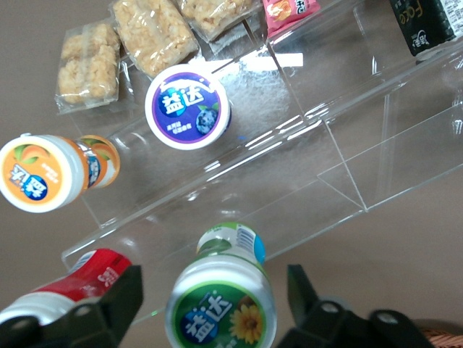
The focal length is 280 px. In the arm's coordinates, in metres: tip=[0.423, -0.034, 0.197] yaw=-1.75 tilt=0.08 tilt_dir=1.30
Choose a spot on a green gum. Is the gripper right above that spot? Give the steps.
Green gum: pixel (221, 305)
Going straight down, the gripper lands at: (217, 270)
Gap right in the image ≈ 0.005 m
Gap up in the image ≈ -0.005 m
Image right, in the arm's axes = (cos(yaw), sin(yaw)) = (cos(-1.75), sin(-1.75)) = (-0.178, -0.984)
Image up, in the arm's axes = (-sin(yaw), cos(yaw)) = (0.984, -0.178)
Move = gap right · image right + gap up · image up = 0.005 · (-0.178, -0.984) + (-0.005) · (0.984, -0.178) = (-0.006, -0.004) m
Target = tip + move = (0.423, -0.034) + (-0.006, -0.004) = (0.417, -0.038) m
Length of the move = √((-0.006)² + (-0.004)²) = 0.007 m
Lined up (within 0.02 m)? 0.007 < 0.02, so yes
